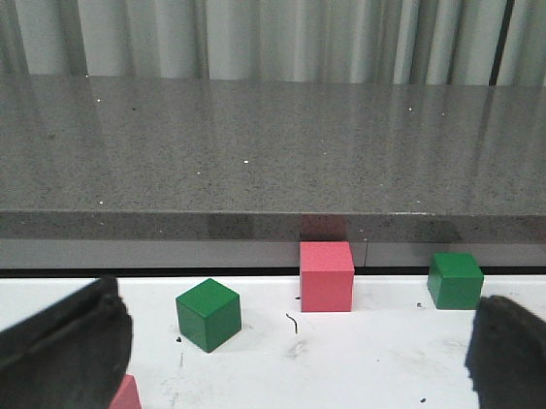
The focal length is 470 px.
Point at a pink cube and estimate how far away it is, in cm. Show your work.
Pixel: (326, 262)
Edge pixels: (326, 242), (326, 311)
Size in pixels = 311 − 242 = 69 px
Actual size ≈ 8.0 cm
Depth = focal length × actual size / size in pixels = 470 × 8.0 / 69 = 54.5 cm
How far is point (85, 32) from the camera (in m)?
1.051
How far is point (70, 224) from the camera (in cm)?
56.7
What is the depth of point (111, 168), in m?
0.662
